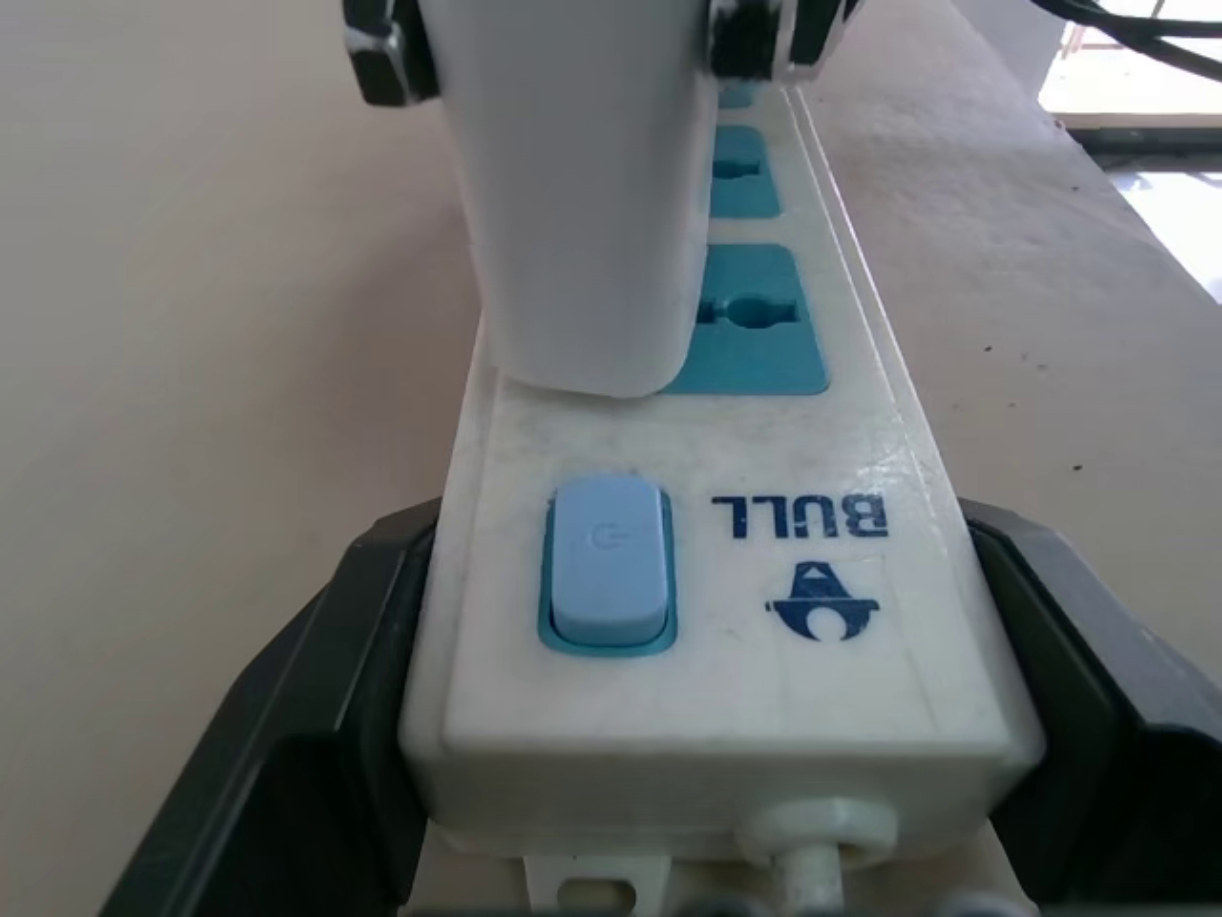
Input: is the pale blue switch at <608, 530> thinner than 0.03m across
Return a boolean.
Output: true
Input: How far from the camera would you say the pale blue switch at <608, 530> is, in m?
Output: 0.076
